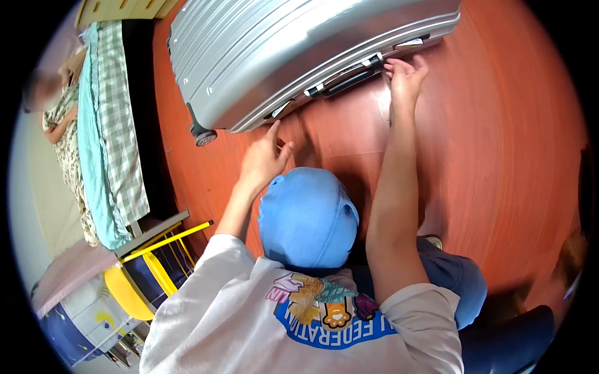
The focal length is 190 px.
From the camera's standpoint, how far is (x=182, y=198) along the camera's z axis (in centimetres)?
108.4

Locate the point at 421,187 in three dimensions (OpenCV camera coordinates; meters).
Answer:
(0.332, -0.014, 0.457)

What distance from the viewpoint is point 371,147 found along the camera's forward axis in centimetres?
48.0

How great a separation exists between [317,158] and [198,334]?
528 millimetres

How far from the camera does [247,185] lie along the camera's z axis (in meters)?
0.30

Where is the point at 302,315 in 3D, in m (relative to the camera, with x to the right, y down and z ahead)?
(0.002, 0.160, 0.213)

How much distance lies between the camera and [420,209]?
47.6 cm

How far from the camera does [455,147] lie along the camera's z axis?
0.39m

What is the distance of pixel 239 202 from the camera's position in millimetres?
305

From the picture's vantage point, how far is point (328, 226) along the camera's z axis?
0.762 ft

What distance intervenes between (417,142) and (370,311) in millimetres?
420

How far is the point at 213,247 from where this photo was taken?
30.7 centimetres

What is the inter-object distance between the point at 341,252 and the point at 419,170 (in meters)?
0.33

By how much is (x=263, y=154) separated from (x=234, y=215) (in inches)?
4.47

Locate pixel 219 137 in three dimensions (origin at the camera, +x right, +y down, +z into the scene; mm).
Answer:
(-344, -230, 731)

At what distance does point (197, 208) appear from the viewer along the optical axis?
3.333ft

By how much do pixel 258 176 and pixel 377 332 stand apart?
28.5 centimetres

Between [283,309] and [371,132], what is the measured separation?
0.45m
